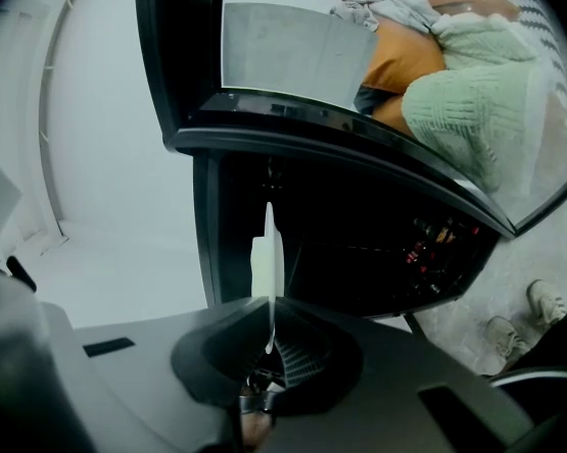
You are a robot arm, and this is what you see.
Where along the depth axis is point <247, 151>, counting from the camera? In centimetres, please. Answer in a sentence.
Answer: The range from the camera to point <247, 151> is 10.6 cm.
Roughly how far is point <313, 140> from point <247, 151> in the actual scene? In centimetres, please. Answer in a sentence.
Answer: In the real scene, point <313, 140> and point <247, 151> are separated by 4.8 cm, point to point.
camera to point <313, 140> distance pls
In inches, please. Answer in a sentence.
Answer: Relative to the camera, point <313, 140> sits at a depth of 3.9 in.
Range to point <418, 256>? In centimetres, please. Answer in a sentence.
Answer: Seen from the camera, point <418, 256> lies at a depth of 52.0 cm.
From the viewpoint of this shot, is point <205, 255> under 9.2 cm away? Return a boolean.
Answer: false
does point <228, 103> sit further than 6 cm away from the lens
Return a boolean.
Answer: true
